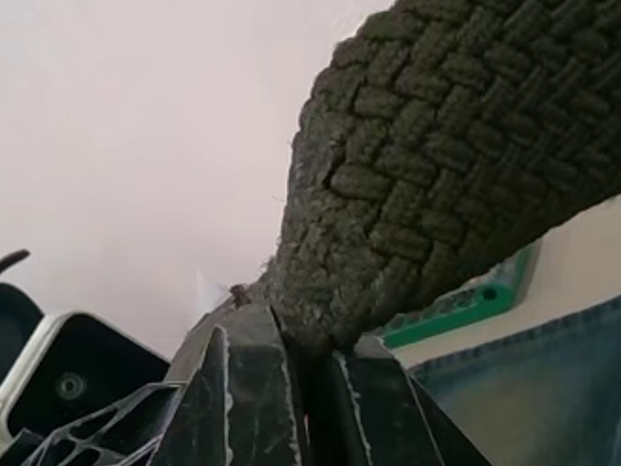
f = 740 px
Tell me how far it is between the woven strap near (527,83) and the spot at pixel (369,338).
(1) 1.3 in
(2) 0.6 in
(1)
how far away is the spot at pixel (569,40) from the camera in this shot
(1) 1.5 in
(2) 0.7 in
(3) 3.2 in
(3)
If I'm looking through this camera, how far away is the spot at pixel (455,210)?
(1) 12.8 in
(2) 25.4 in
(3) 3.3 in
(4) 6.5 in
(3)
